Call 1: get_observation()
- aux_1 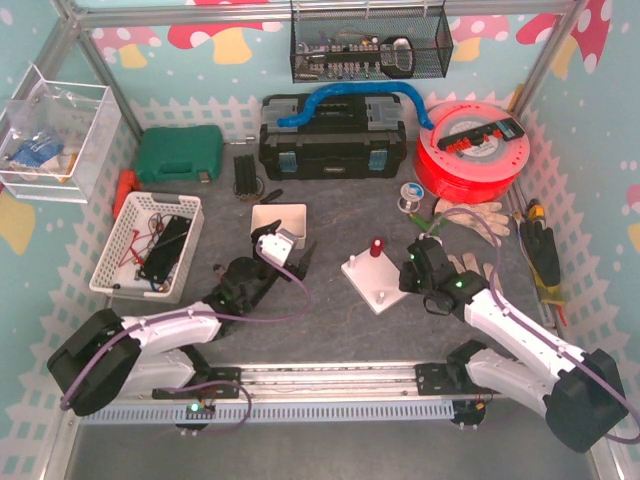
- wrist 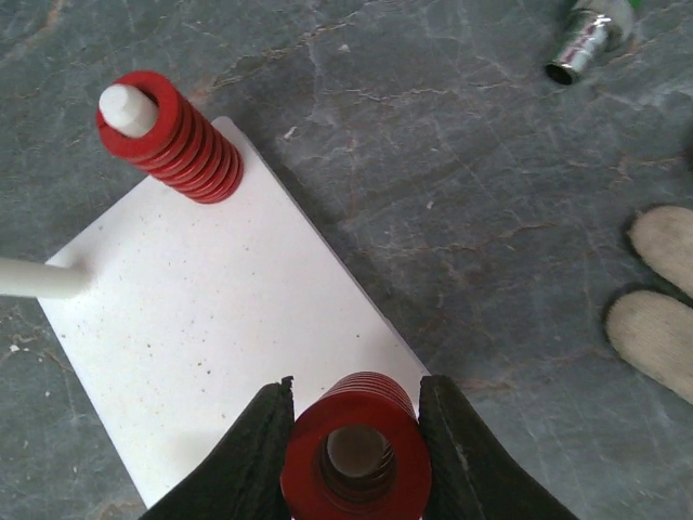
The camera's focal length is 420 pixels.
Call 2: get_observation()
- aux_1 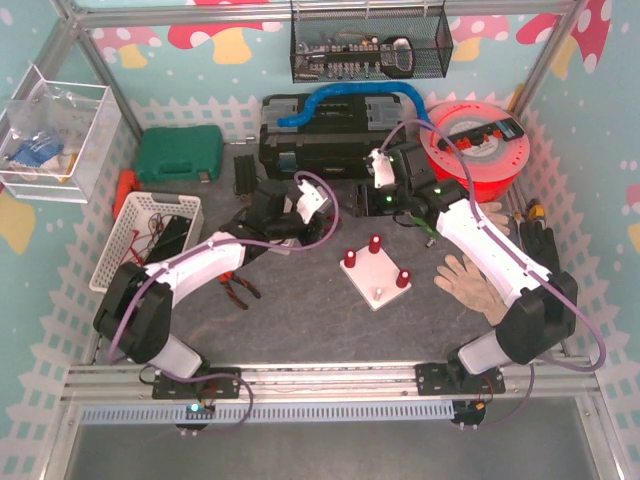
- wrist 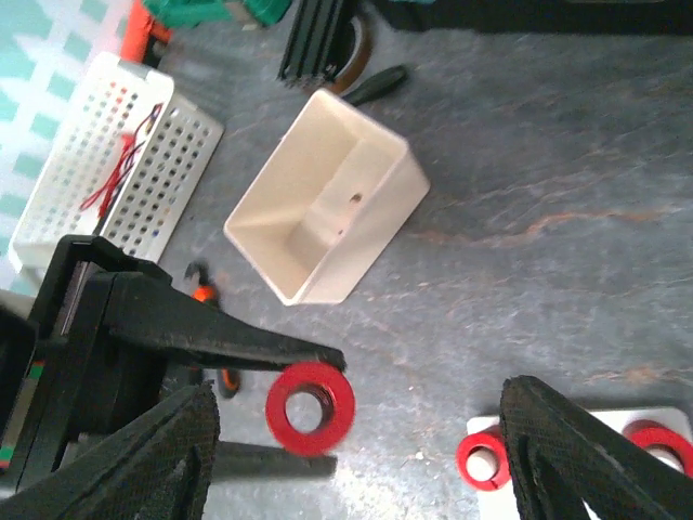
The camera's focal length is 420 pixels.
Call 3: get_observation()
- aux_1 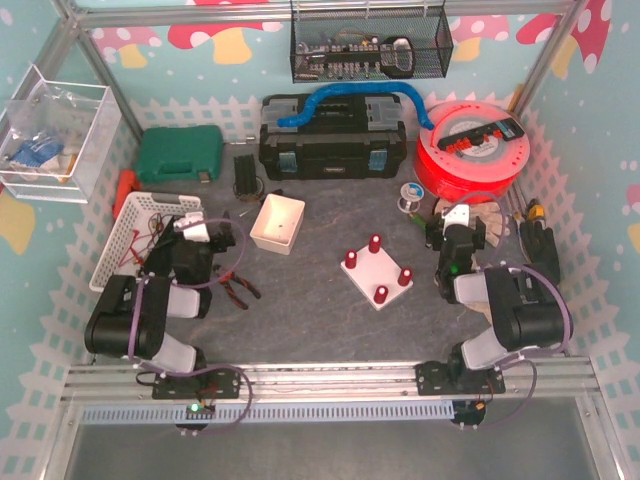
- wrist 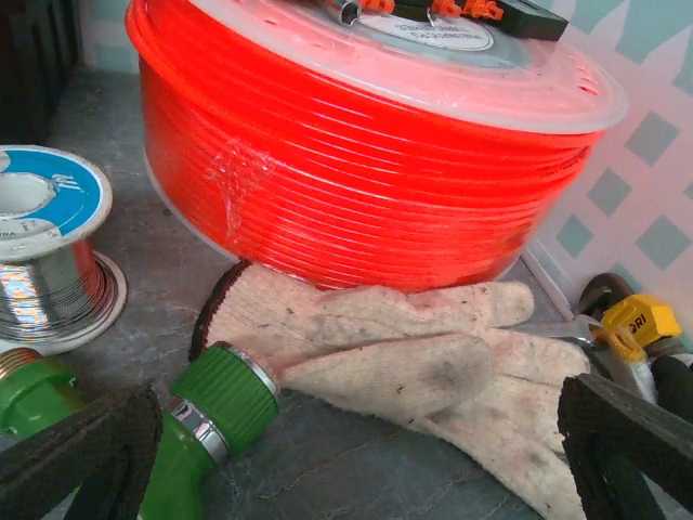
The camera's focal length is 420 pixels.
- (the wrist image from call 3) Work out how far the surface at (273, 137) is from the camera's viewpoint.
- 18 centimetres
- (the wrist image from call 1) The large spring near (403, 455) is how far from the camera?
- 8 centimetres
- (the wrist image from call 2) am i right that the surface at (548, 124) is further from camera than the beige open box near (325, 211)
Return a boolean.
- false
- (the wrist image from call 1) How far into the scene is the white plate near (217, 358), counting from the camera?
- 17 centimetres
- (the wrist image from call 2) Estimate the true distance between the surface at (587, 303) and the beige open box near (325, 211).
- 22 centimetres
